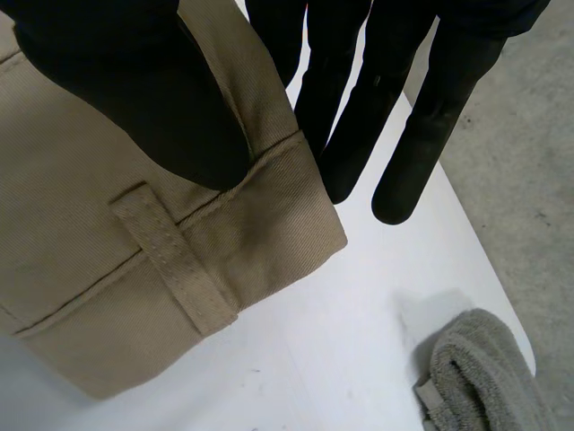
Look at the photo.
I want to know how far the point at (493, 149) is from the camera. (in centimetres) 62.0 cm
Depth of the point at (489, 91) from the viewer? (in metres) 0.607 m
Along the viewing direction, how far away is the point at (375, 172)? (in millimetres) 454 mm
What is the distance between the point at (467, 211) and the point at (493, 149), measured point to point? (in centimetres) 12.1 cm
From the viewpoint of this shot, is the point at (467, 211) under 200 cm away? yes
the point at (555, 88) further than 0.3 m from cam yes
